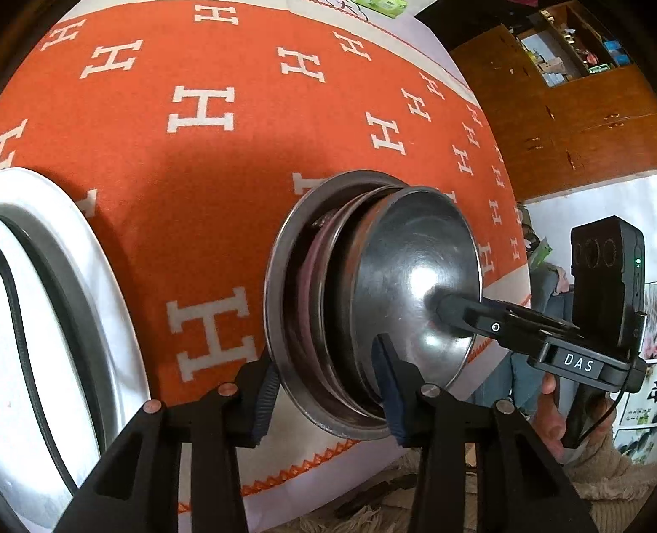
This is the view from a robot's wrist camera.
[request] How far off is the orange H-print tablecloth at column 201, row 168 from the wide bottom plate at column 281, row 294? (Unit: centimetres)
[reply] approximately 9.9 cm
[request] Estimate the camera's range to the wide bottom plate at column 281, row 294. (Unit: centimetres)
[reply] approximately 10.0 cm
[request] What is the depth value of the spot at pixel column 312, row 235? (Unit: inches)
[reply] approximately 4.4 in
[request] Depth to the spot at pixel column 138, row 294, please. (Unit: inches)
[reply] approximately 4.3 in
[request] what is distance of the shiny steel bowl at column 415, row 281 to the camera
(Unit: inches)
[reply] approximately 5.9 in
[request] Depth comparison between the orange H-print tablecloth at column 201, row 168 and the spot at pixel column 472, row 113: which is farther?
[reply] the spot at pixel column 472, row 113
